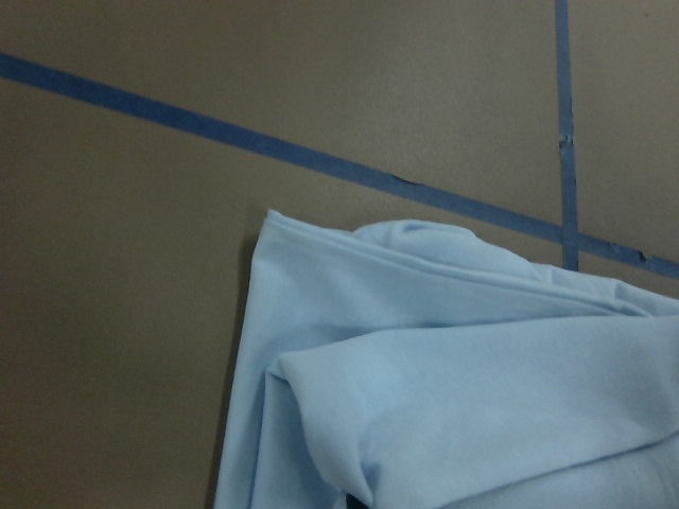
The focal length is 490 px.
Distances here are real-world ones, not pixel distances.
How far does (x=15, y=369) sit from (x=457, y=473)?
0.164m

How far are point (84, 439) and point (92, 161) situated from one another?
10.3 cm

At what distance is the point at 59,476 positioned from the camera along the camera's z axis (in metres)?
0.160

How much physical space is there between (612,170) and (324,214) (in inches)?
7.19

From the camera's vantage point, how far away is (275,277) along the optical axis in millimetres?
195

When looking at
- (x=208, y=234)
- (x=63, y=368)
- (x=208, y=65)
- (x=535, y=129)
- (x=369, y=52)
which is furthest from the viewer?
(x=535, y=129)

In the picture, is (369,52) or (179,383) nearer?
(179,383)

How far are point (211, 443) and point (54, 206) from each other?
10.5 cm

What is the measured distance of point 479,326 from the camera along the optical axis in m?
0.216

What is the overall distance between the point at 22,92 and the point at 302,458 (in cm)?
17.7

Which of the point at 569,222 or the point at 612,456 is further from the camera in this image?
the point at 569,222

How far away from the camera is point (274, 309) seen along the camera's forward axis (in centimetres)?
19.3

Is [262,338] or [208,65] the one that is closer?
[262,338]

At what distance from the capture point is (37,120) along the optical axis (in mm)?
190

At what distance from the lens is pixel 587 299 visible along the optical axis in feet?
0.780

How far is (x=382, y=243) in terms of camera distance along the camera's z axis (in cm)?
21.0

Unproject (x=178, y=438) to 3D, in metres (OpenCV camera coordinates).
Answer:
(-0.057, 0.064, 0.174)

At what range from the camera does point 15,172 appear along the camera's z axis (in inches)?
7.15

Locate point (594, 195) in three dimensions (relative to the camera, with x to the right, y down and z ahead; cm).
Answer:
(14.2, -3.5, 27.6)

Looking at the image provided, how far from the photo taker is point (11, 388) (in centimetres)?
16.3

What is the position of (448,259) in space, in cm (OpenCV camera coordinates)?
(4.7, 0.1, 21.5)

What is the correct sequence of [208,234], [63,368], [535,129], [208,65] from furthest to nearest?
1. [535,129]
2. [208,65]
3. [208,234]
4. [63,368]

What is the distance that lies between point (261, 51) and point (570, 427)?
220mm
